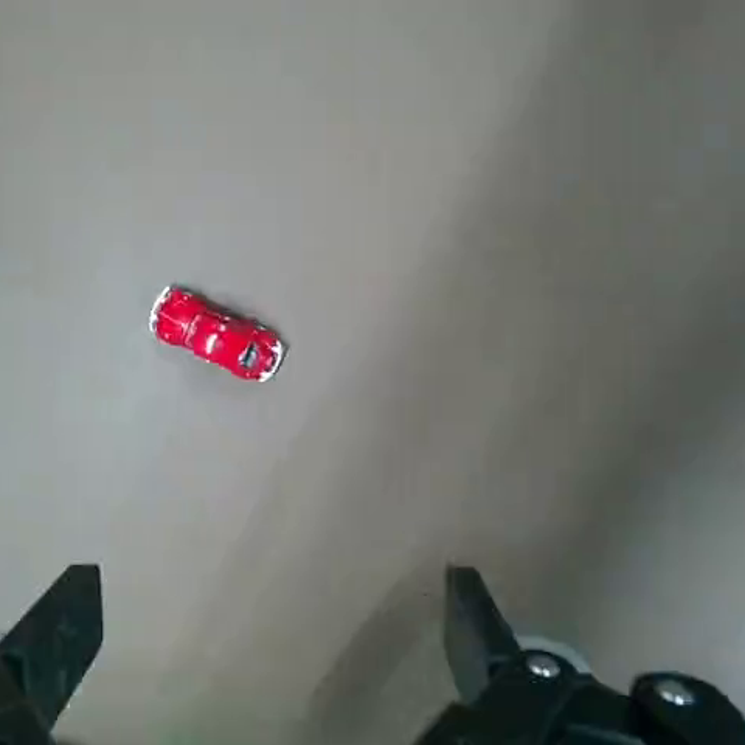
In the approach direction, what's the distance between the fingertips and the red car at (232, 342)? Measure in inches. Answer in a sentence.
In the gripper's forward direction, the gap from the tips to the red car at (232, 342) measures 13.8 inches.
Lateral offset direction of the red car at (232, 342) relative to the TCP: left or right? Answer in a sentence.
In the photo, the red car at (232, 342) is found to the left of the gripper.
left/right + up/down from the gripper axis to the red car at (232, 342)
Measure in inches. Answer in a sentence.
In the end effector's frame, pointing the fingers straight at the red car at (232, 342) calls for a shift of 2.4 inches to the left and 1.5 inches up.
